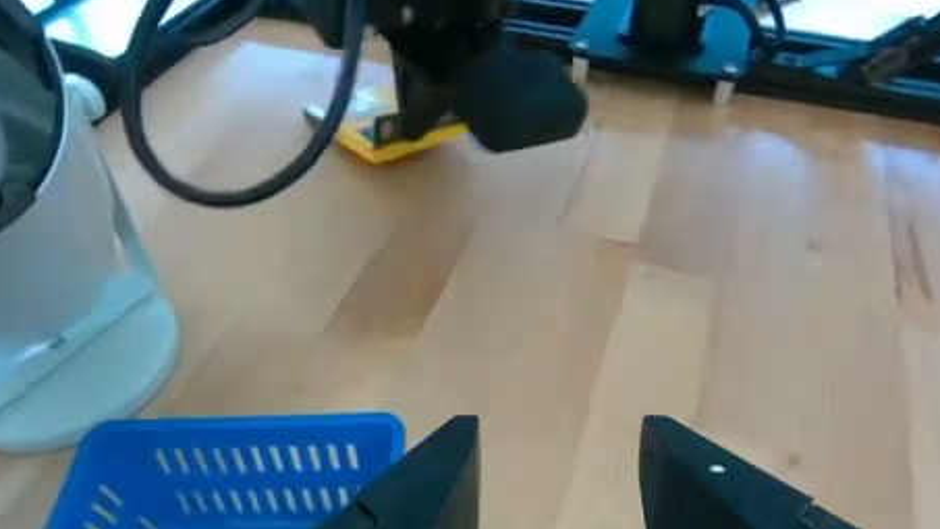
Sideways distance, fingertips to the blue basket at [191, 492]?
129 millimetres left to line up with the blue basket.

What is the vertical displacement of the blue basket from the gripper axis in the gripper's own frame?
93 millimetres down in the wrist view.

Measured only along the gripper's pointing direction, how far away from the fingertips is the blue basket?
Looks like 126 millimetres.

